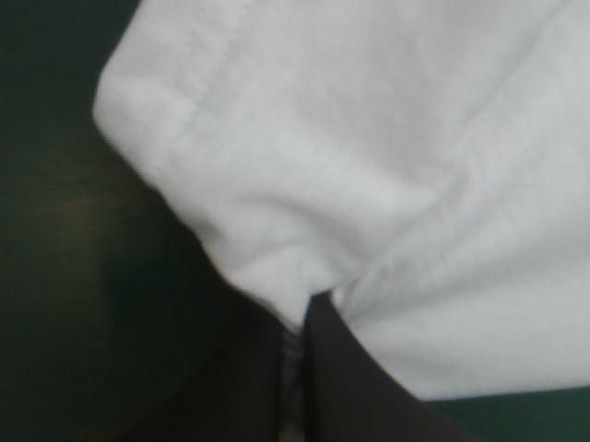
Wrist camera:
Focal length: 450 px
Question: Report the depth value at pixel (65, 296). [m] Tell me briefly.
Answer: Looks like 0.121 m.

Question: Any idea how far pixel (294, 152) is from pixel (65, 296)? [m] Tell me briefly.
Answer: roughly 0.071 m

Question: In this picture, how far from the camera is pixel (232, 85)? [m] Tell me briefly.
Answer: 0.112 m or so.

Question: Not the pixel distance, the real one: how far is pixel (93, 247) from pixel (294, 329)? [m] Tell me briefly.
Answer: Estimated: 0.057 m.

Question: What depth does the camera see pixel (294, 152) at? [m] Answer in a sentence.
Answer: Pixel (294, 152) sits about 0.112 m away.

